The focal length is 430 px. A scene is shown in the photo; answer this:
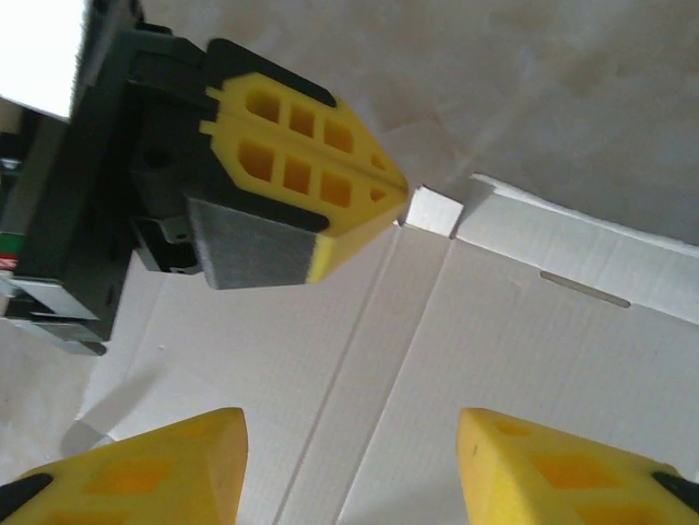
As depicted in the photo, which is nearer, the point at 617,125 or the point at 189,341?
the point at 617,125

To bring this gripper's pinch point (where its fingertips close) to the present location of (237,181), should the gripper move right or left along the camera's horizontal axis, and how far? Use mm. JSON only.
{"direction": "left", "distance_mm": 27}

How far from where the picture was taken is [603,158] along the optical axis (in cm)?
20.1

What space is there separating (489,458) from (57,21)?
0.099 meters

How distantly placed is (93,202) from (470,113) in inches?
7.47

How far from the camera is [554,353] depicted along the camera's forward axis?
0.654 feet

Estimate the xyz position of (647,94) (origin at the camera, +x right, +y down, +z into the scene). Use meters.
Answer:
(0.139, -0.080, 0.198)

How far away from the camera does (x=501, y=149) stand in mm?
217

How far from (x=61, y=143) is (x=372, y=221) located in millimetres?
77

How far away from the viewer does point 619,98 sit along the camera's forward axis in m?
0.202

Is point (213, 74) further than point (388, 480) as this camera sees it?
No

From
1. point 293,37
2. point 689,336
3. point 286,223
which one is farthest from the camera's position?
point 293,37

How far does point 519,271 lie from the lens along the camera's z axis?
0.208m

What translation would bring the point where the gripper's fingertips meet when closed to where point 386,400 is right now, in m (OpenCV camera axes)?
(0.018, 0.034, 0.129)

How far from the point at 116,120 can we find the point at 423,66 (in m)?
0.184

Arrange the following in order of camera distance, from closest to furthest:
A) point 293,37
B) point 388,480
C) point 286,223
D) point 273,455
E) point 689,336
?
point 286,223 → point 689,336 → point 388,480 → point 273,455 → point 293,37

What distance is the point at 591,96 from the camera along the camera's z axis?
8.11 inches

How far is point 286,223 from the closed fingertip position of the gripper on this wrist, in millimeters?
50

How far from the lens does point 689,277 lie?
185mm

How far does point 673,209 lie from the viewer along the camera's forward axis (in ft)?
0.624

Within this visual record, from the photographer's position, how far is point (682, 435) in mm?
180

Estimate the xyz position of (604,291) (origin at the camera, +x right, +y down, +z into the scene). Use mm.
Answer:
(117, 11, 195)

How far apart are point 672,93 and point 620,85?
21mm

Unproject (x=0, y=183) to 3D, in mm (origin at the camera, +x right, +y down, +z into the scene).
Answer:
(-75, -18, 91)

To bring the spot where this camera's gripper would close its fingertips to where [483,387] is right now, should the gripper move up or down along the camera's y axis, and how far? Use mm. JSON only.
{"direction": "down", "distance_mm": 23}

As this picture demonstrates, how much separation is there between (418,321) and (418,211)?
5.7 cm
